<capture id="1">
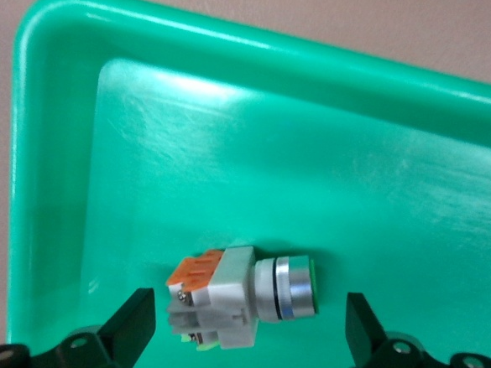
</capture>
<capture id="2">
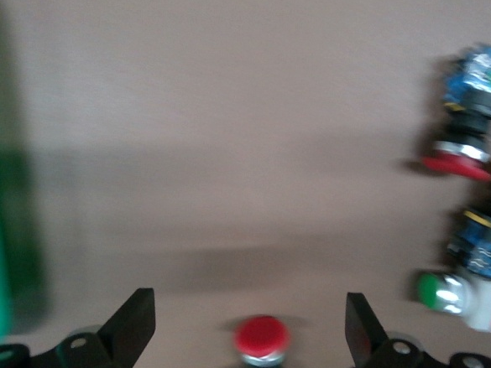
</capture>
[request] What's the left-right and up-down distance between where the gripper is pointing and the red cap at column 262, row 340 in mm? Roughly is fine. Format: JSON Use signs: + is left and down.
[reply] {"left_mm": -4, "down_mm": 48}
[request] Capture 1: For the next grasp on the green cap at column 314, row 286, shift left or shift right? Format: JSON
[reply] {"value": "right"}
